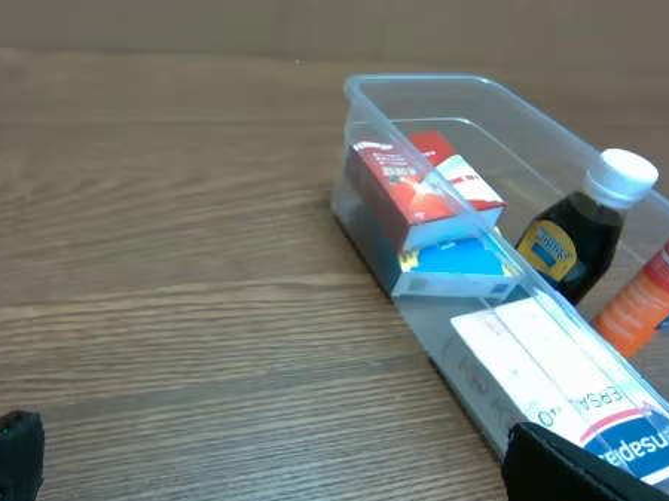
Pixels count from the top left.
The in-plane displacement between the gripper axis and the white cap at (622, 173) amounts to 18 centimeters right and 1 centimeter up.
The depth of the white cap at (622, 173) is 25 centimeters.
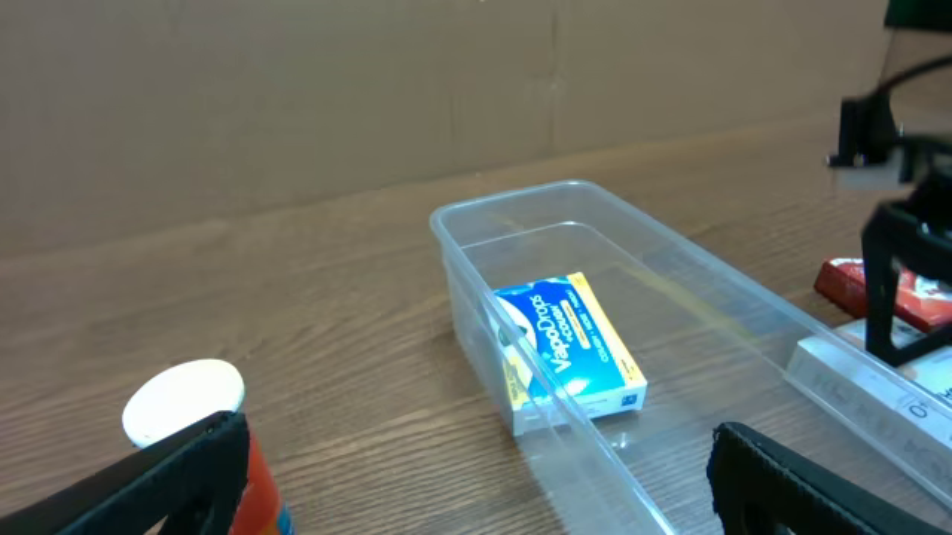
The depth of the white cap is 15 centimeters.
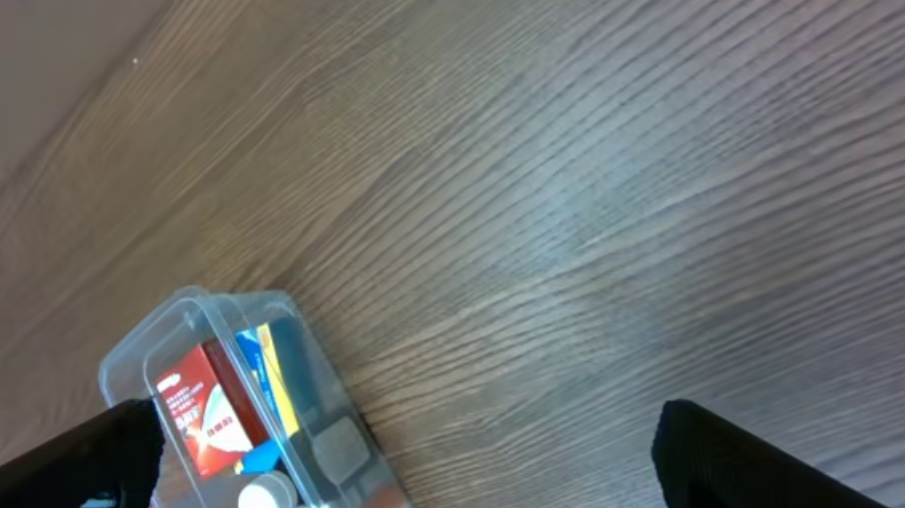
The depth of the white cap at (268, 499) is 31 centimeters.
